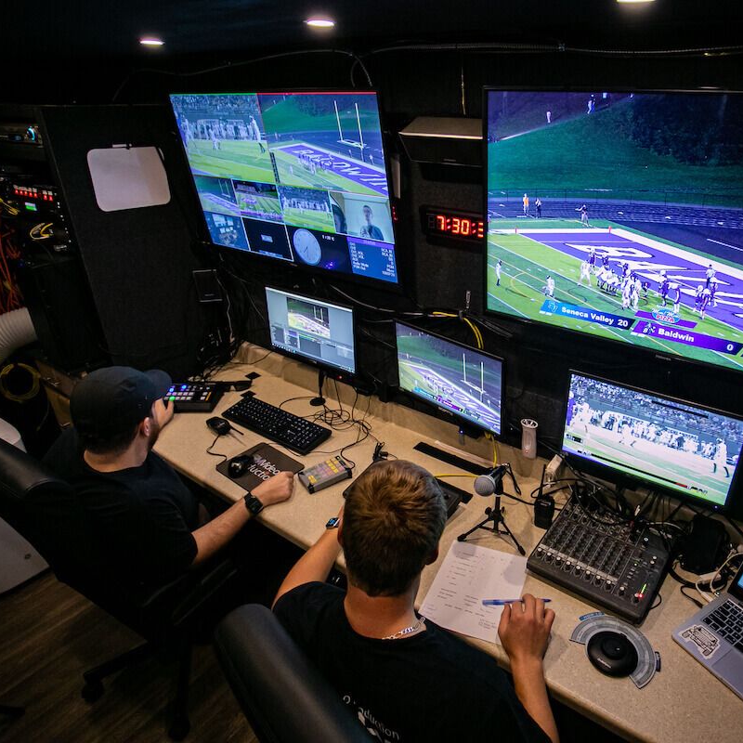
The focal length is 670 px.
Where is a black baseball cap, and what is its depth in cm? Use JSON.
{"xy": [115, 398], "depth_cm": 154.9}
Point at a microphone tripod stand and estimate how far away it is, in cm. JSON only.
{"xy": [495, 515], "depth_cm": 168.8}
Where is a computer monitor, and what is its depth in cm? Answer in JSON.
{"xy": [293, 177], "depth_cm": 199.0}
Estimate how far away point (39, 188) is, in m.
2.14
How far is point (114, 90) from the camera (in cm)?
244.7
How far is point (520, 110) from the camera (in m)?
1.49
